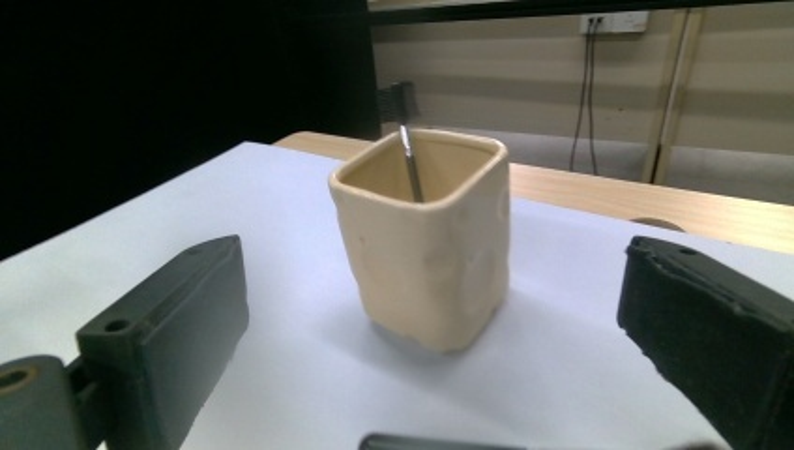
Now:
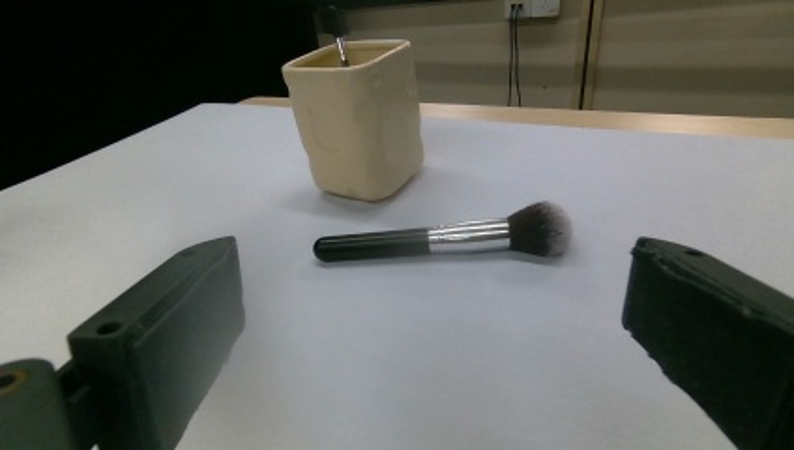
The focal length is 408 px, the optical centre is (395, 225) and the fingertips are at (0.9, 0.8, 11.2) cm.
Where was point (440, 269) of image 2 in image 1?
out of view
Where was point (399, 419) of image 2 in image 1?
out of view
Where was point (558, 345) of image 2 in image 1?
out of view
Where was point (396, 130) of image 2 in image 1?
[480, 272]
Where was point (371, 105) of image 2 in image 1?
[450, 252]
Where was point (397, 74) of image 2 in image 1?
[490, 195]
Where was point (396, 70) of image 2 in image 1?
[488, 191]
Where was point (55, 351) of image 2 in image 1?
out of view
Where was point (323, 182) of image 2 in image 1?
[374, 314]
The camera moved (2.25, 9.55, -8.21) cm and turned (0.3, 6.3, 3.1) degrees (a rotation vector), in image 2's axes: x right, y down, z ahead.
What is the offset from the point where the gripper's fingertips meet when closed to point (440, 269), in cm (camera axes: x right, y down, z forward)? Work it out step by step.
Same point in image 1: out of view, so can't triangulate
Depth ≈ 25.5 cm
Right of the camera = (x - centre x) * depth / focal length = (440 - 395) * 25.5 / 408 = 2.8 cm
Down from the camera = (y - centre y) * depth / focal length = (269 - 225) * 25.5 / 408 = 2.8 cm
Offset = (right, down, depth) - fingertips = (2.8, 2.8, 25.5) - (0.9, 0.8, 11.2) = (1.9, 2.0, 14.3) cm
Between the fingers? no
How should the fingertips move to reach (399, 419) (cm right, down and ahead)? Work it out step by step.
Same point in image 1: out of view, so can't triangulate
Depth ≈ 17.8 cm
Right of the camera = (x - centre x) * depth / focal length = (399 - 395) * 17.8 / 408 = 0.2 cm
Down from the camera = (y - centre y) * depth / focal length = (419 - 225) * 17.8 / 408 = 8.5 cm
Offset = (right, down, depth) - fingertips = (0.2, 8.5, 17.8) - (0.9, 0.8, 11.2) = (-0.7, 7.7, 6.6) cm
Between the fingers? no
